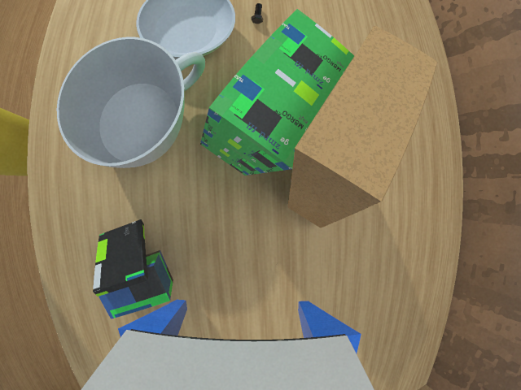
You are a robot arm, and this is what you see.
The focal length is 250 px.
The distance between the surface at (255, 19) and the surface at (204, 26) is 0.059 metres.
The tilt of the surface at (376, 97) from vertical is 66 deg.
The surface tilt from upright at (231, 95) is 90 deg.
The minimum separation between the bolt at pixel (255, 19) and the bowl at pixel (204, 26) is 0.030 metres.
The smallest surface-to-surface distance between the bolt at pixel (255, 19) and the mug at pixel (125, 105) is 0.105 metres.
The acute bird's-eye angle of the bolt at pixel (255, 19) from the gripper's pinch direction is 84 deg.
